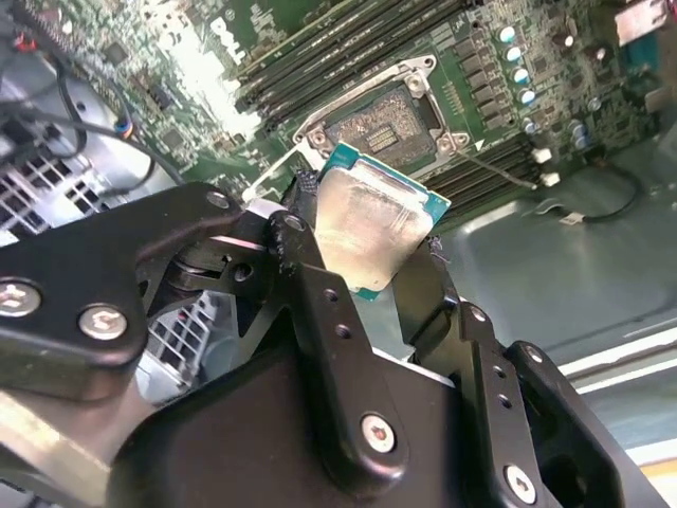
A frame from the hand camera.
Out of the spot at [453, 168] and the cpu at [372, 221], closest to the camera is the cpu at [372, 221].
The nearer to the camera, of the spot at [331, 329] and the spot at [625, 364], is the spot at [331, 329].
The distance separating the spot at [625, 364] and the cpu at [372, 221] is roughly 14.1 cm.
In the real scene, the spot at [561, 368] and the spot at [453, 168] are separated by 15.1 cm, point to point.
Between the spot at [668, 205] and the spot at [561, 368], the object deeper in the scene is the spot at [668, 205].
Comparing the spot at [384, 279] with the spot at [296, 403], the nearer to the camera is the spot at [296, 403].
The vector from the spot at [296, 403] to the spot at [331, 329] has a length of 1.5 cm.
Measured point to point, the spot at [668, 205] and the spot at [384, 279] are 18.8 cm apart.
